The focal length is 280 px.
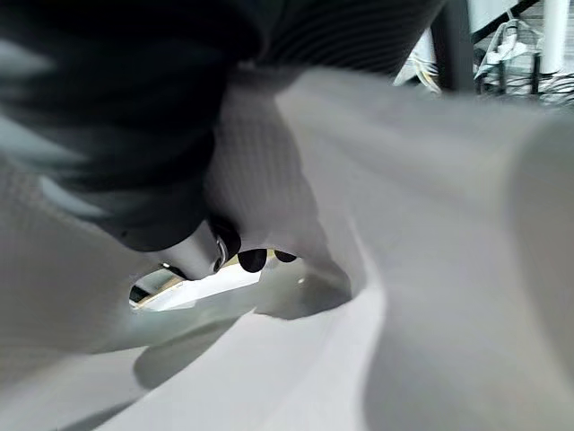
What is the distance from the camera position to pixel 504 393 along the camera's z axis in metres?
0.07

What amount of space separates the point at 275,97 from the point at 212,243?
0.05 metres

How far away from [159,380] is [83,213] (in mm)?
67

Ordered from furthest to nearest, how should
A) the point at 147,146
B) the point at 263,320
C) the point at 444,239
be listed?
the point at 263,320 > the point at 444,239 > the point at 147,146

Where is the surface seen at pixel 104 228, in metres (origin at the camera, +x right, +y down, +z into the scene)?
(-0.041, 0.000, 0.069)

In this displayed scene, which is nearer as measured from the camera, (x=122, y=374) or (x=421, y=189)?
(x=421, y=189)

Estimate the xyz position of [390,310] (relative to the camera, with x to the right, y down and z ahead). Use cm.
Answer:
(3.4, 2.4, 8.3)

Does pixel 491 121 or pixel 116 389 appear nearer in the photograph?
pixel 491 121

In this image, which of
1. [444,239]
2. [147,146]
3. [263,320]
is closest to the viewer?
[147,146]

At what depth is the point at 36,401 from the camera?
92 millimetres

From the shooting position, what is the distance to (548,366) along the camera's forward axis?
0.06 metres

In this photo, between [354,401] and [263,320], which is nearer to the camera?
[354,401]

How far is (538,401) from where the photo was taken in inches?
2.38

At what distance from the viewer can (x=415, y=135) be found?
64 mm

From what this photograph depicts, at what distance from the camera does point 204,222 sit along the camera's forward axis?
0.08m

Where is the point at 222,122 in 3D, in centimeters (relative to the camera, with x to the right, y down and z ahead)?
(-1.3, -2.7, 7.1)

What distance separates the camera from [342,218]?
86 millimetres

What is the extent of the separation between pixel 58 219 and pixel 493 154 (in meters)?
0.11

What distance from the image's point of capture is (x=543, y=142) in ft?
0.21

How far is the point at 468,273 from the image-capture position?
0.07 meters

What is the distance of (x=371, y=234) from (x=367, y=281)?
17 mm

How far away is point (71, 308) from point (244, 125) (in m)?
0.09

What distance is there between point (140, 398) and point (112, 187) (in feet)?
0.24
